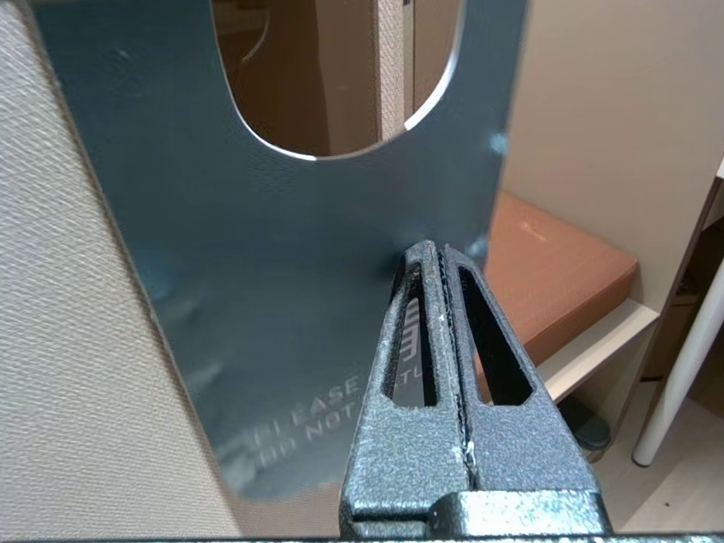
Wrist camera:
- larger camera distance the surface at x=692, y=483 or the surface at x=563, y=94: The surface at x=692, y=483
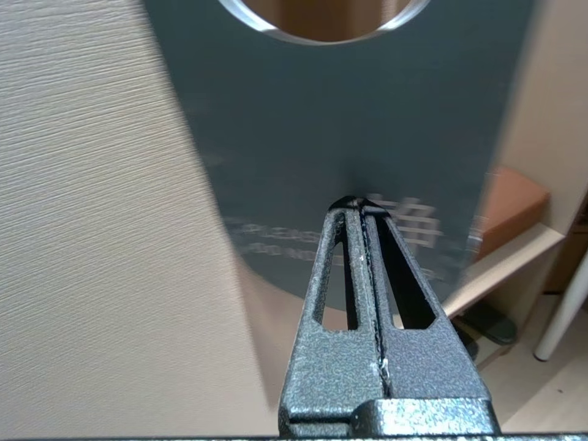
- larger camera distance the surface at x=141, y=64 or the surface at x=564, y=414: The surface at x=564, y=414
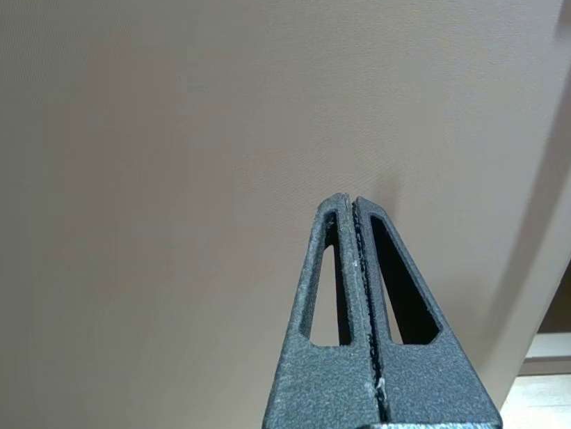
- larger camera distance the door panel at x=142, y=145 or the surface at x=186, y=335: The surface at x=186, y=335
